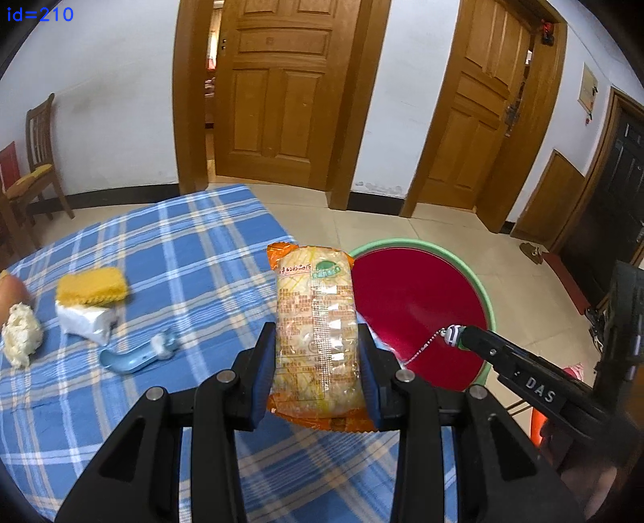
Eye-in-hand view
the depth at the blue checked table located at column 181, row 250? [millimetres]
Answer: approx. 259 millimetres
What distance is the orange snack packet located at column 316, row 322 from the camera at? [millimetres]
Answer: approx. 109 millimetres
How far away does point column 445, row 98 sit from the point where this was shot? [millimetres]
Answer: approx. 956 millimetres
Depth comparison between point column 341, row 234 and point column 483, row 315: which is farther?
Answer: point column 341, row 234
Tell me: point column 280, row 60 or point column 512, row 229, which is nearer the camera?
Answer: point column 280, row 60
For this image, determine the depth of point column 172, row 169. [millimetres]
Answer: approx. 1133 millimetres
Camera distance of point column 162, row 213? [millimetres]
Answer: approx. 303 millimetres
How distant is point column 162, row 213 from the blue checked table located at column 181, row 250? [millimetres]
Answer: approx. 98 millimetres
